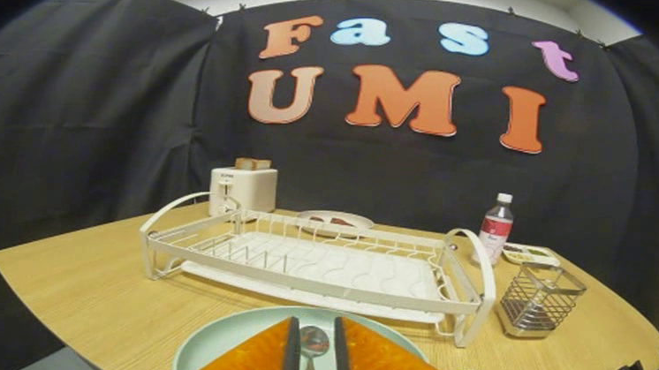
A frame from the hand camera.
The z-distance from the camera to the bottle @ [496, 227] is 0.49 m.
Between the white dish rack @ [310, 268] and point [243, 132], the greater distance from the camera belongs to point [243, 132].
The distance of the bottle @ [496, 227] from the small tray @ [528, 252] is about 0.23 m.
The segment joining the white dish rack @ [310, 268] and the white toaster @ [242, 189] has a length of 0.32 m.
